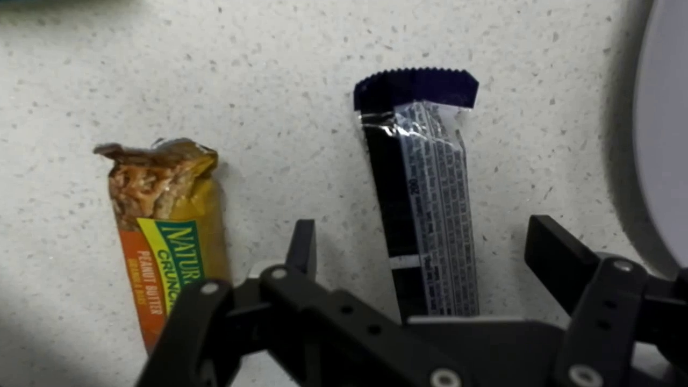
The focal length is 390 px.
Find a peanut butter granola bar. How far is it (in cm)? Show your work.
Location: (166, 242)
Edge pixels: (123, 249), (221, 223)
Size in pixels = √((221 - 123)² + (249 - 223)²) = 101 px
Real size ≈ 4.3 cm
Depth = focal length · real size / size in pixels = 390 · 4.3 / 101 = 16.6 cm
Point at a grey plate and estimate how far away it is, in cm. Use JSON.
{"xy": [666, 108], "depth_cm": 15.1}
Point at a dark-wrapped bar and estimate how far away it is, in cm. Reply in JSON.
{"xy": [430, 215], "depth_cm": 16.3}
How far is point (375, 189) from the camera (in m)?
0.18
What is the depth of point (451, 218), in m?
0.16
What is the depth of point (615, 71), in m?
0.15
